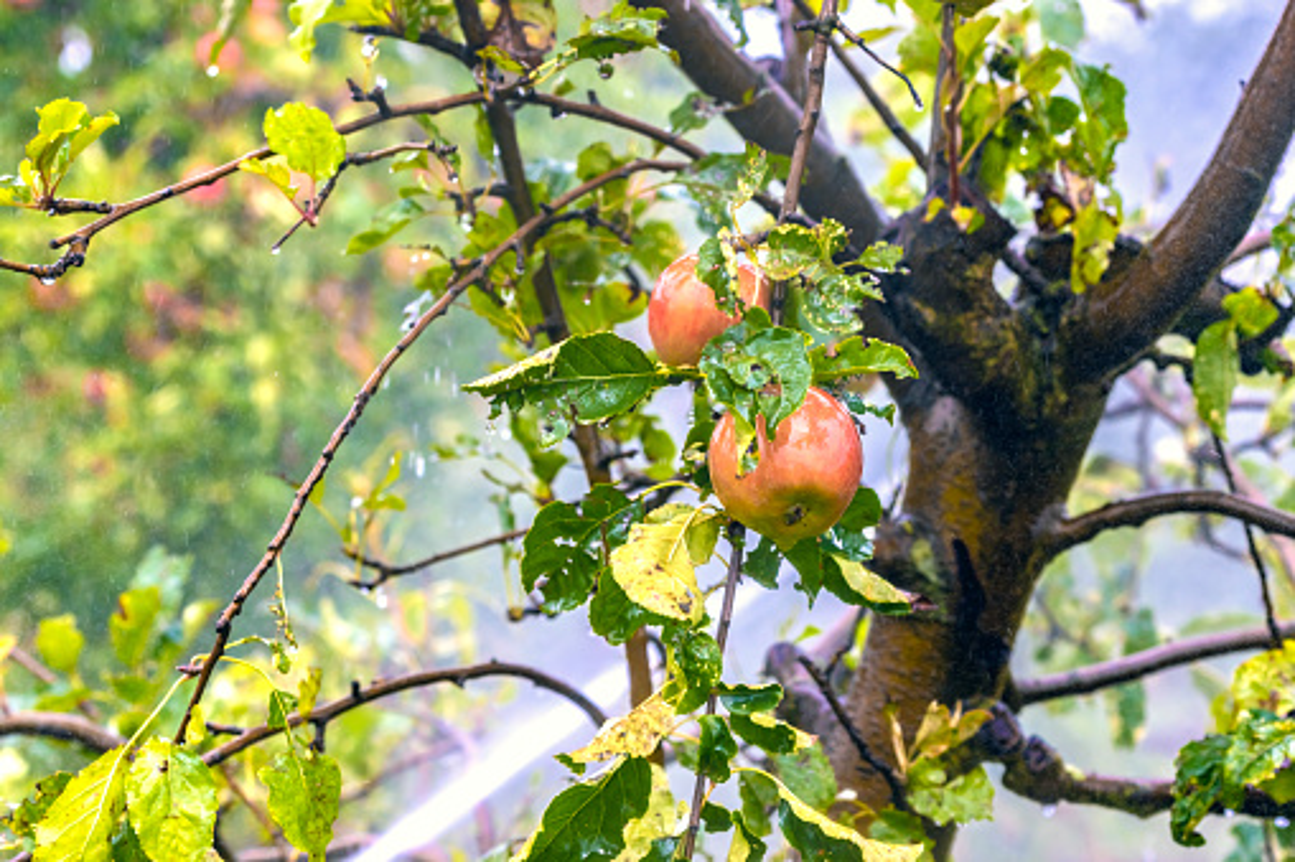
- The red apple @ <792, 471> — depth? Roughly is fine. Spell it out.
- sixty-two centimetres
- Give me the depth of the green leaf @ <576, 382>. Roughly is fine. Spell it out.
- sixty-three centimetres
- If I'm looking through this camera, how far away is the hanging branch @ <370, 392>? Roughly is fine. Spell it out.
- seventy-one centimetres
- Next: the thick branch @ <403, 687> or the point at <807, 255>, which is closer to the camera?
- the point at <807, 255>
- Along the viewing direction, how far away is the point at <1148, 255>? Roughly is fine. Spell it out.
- ninety-two centimetres
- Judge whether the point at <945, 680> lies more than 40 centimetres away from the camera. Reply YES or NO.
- YES
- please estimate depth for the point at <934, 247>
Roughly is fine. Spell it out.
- eighty-nine centimetres
